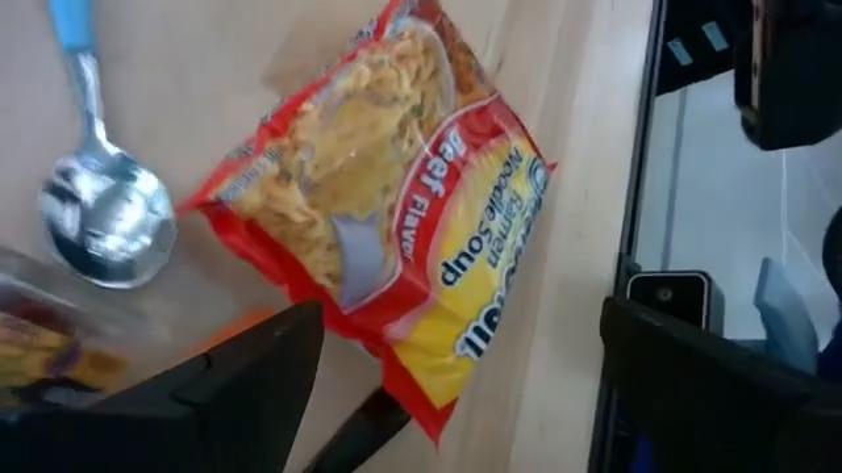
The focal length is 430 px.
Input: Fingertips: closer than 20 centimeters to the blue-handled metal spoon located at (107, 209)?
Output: Yes.
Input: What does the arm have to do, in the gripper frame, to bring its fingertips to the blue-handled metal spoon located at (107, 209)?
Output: 9.2 centimeters to the left, 2.5 centimeters up, 0.9 centimeters forward.
